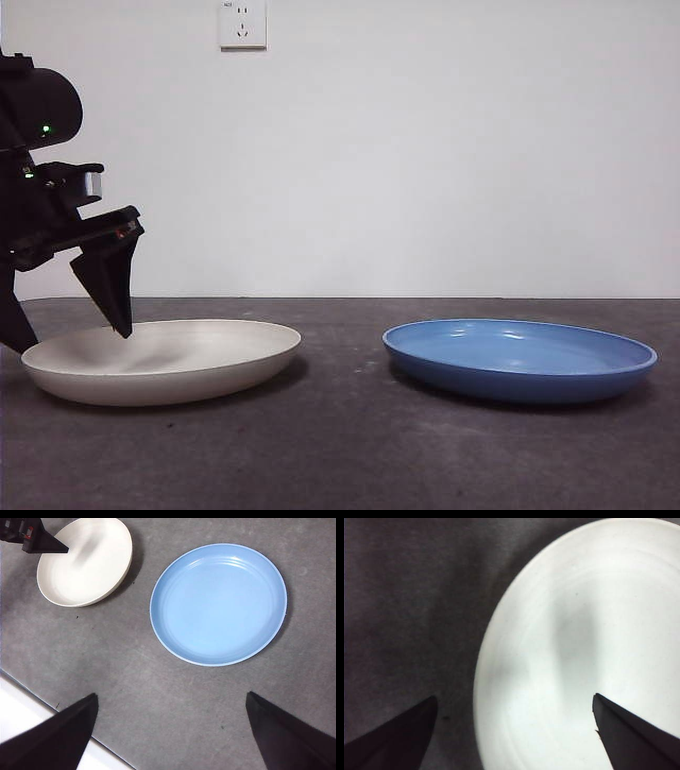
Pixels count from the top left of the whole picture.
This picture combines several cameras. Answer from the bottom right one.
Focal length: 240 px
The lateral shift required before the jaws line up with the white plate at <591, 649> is 5 cm to the right.
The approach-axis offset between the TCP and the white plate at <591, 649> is 4 cm.
